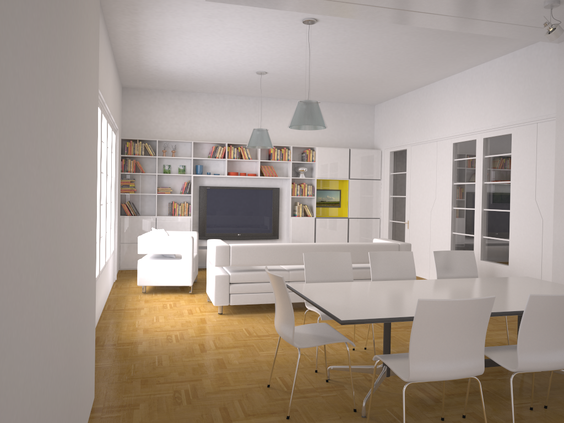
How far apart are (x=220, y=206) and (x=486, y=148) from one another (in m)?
5.08

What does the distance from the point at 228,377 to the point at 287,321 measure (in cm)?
95

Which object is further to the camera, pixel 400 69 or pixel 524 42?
pixel 400 69

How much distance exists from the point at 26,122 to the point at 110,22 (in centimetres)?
501

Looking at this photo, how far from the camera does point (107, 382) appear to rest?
3740 millimetres

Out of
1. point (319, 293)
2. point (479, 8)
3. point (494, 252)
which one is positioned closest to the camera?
point (319, 293)

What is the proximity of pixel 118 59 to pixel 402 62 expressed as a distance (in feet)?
14.2

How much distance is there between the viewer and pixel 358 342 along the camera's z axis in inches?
192

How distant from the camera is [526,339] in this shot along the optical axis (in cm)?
283

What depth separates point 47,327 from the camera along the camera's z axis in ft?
5.91

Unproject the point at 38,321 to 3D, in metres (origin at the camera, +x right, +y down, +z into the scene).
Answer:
(-0.82, 0.41, 1.64)

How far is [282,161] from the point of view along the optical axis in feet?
32.7

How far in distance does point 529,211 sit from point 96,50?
18.4ft

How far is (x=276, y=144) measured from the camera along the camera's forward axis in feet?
33.9

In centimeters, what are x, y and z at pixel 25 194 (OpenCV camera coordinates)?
(-76, -2, 145)

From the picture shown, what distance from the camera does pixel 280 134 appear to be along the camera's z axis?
10341mm

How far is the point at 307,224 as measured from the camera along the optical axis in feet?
33.2

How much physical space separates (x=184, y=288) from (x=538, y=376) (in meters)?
5.03

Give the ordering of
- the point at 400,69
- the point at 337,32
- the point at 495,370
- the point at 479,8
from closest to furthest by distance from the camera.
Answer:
the point at 495,370 < the point at 479,8 < the point at 337,32 < the point at 400,69

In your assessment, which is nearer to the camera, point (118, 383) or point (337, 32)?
point (118, 383)

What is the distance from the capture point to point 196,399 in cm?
347

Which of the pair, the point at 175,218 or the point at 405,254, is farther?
the point at 175,218

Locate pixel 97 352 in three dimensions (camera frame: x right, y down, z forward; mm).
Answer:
(-1671, 1374, 4430)
